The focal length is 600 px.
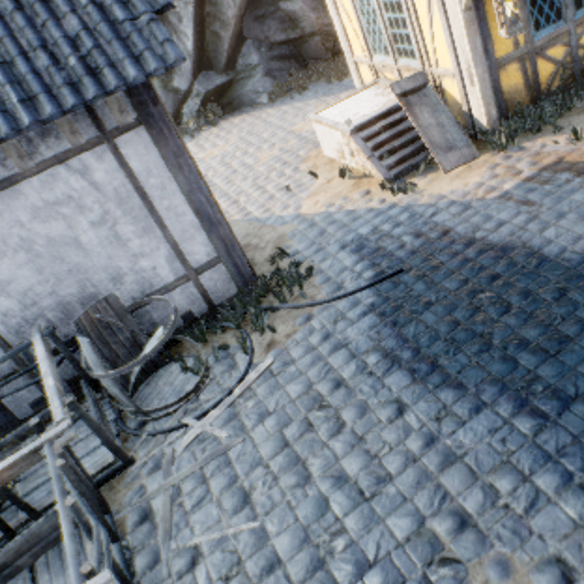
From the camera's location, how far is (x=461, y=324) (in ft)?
18.9

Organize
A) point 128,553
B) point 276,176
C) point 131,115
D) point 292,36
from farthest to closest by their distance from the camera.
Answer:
point 292,36, point 276,176, point 131,115, point 128,553

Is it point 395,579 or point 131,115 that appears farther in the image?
point 131,115

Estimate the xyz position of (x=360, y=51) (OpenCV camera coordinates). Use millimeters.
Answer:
(1318, -4502, 11005)

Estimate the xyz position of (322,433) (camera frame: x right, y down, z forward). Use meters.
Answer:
(0.31, 1.25, 5.43)

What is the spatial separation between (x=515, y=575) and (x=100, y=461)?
4105 mm

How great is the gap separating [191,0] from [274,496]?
13.2m

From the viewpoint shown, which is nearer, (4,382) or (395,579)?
(395,579)

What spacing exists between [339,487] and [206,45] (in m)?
13.4

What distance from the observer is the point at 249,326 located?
7.31 m

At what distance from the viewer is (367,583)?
4.14 meters

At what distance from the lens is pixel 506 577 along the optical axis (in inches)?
146

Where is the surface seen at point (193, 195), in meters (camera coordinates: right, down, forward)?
(-1.04, -1.10, 7.09)

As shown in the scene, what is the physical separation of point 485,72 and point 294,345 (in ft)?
15.7

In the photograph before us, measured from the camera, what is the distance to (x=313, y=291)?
736 cm

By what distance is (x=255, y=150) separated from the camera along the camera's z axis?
1244 centimetres

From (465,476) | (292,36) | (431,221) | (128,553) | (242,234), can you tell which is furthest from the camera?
(292,36)

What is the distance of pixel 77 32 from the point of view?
5643 mm

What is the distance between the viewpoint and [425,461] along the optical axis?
4693mm

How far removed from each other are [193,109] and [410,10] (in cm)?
792

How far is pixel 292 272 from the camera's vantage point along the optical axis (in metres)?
7.33

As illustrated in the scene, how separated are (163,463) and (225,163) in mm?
7705

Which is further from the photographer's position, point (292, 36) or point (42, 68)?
point (292, 36)
